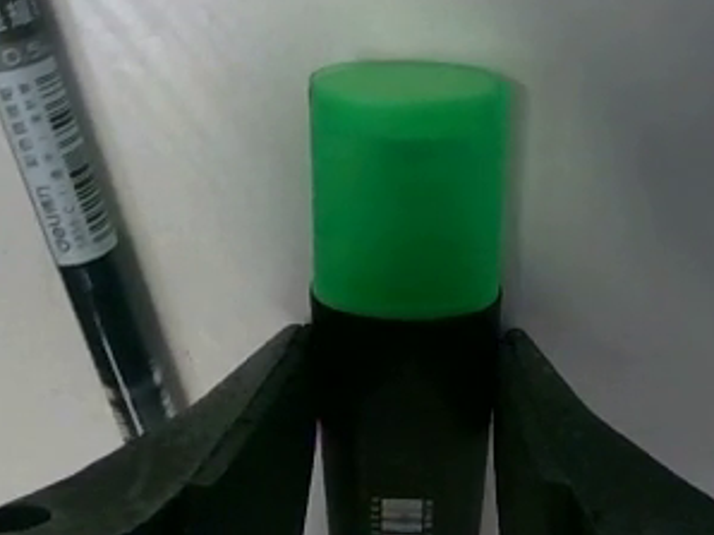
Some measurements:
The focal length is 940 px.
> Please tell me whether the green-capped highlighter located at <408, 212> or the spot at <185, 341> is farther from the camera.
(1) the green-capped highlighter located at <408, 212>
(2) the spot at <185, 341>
2
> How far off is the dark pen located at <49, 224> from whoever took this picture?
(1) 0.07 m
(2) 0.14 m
2
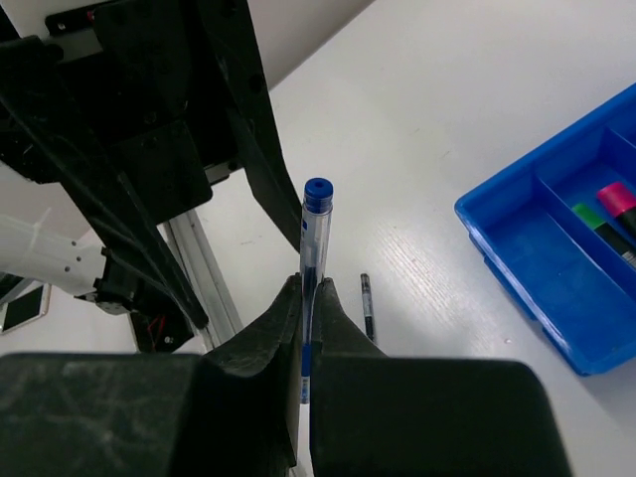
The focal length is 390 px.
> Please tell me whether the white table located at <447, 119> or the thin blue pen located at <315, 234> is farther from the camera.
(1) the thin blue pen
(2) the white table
2
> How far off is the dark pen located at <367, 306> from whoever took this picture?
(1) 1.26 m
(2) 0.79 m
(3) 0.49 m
3
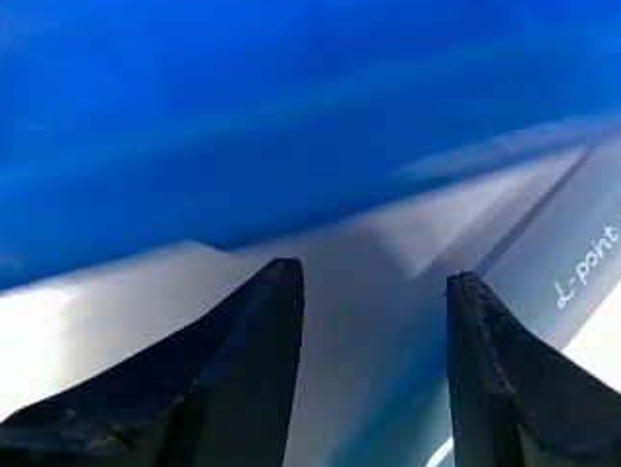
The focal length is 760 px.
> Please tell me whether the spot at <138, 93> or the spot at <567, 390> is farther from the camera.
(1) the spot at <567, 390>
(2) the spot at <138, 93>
2
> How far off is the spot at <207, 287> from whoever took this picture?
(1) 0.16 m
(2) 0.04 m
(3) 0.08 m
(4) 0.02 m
1
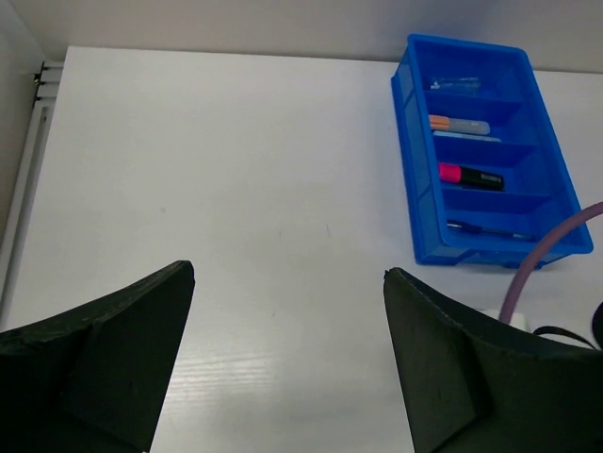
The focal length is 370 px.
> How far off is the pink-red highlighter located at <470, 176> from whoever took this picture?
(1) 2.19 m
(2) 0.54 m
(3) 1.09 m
2
